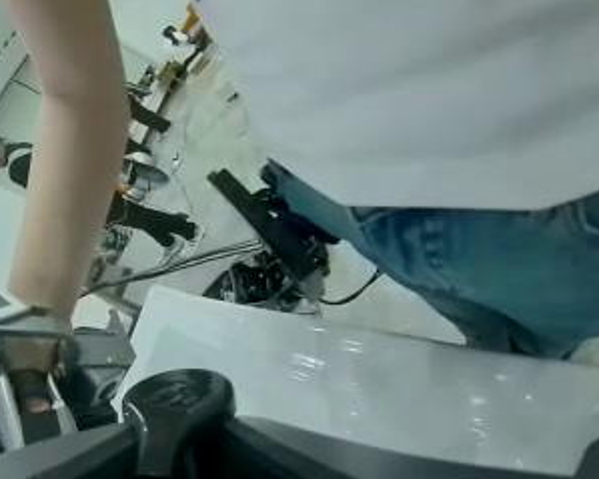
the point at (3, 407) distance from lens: 8.2 cm
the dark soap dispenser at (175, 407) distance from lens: 8.4 cm
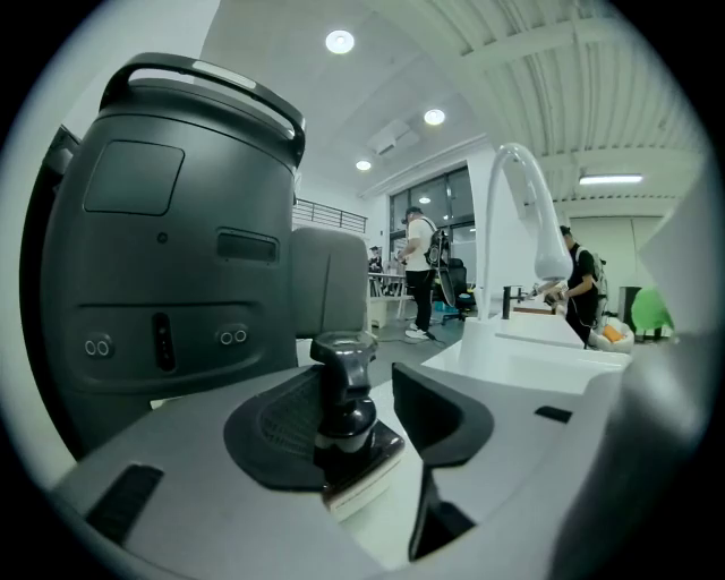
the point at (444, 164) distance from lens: 385.1 cm
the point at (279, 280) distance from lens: 33.3 cm
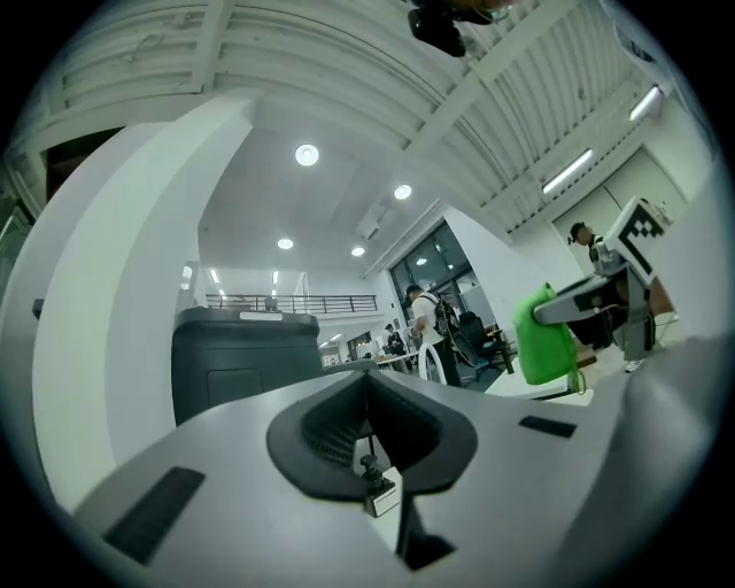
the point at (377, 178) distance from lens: 380.9 cm
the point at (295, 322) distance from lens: 53.1 cm
